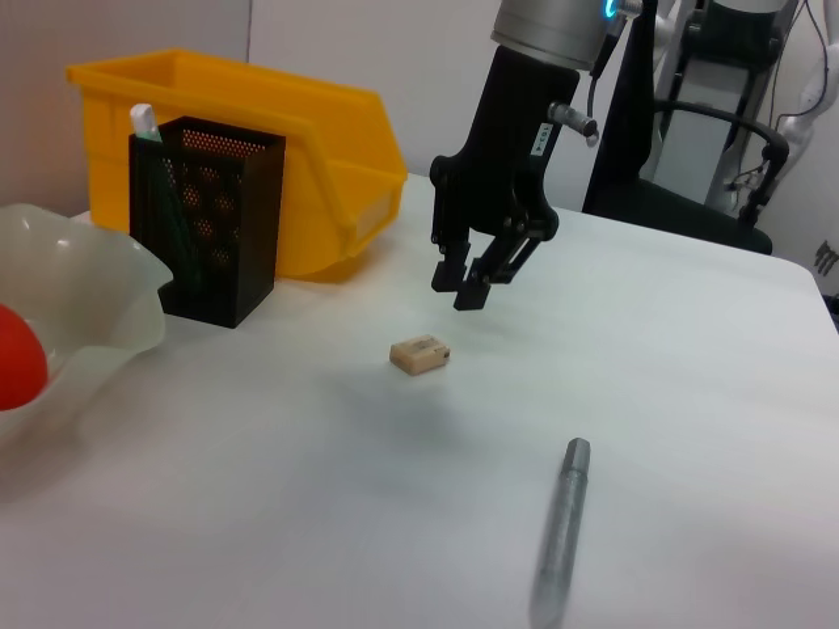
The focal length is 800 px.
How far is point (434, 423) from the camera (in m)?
0.439
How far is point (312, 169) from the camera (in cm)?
52.5
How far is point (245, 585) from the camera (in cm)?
31.8
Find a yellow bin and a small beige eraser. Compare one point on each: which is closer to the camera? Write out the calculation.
Yellow bin: pixel (345, 167), depth ~ 65.0 cm
Small beige eraser: pixel (421, 354), depth ~ 48.5 cm
Comparison: 48.5 < 65.0
Answer: small beige eraser
